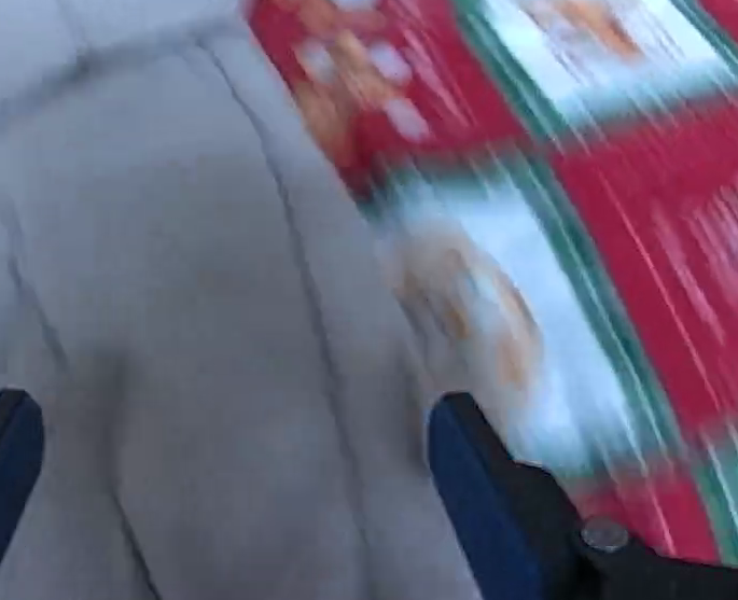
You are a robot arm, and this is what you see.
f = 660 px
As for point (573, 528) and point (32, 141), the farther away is point (32, 141).
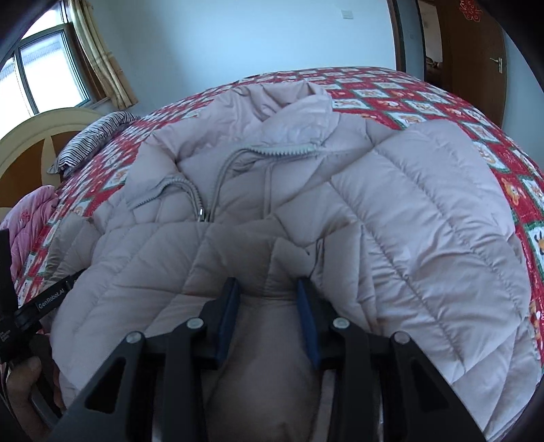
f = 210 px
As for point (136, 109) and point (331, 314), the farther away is point (136, 109).
